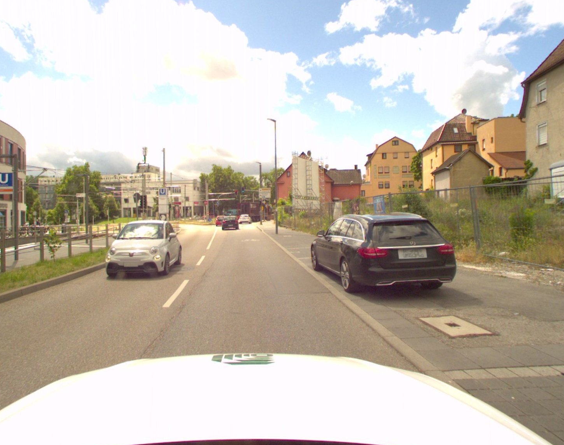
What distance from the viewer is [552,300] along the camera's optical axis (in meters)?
6.29

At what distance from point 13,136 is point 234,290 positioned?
46255 mm

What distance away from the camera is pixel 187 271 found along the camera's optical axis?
1068cm

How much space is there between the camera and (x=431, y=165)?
65685mm

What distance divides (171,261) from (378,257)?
6.20 metres

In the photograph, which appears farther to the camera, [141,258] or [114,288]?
[141,258]

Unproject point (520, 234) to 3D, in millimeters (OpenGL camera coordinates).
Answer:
(6544, -325, -11430)

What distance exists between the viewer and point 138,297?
694cm

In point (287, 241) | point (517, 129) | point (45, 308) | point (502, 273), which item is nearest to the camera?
point (45, 308)

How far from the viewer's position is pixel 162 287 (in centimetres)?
820

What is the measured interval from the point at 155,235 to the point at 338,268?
7.09 m

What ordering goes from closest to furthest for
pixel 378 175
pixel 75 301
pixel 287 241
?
1. pixel 75 301
2. pixel 287 241
3. pixel 378 175

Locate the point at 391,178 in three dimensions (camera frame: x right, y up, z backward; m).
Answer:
(22.33, 9.14, -82.36)

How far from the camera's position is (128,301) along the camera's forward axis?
21.9ft

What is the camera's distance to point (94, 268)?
1067 centimetres

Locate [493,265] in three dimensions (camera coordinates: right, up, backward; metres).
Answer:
(4.97, -1.00, -9.76)

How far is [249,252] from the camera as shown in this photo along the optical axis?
15.9m

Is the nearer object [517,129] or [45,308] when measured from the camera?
[45,308]

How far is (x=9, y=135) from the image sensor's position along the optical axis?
39.3 metres

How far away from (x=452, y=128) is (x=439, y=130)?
3.42 metres

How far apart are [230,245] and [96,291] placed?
1333 centimetres

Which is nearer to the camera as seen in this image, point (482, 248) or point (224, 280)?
point (224, 280)

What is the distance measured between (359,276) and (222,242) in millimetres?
16889
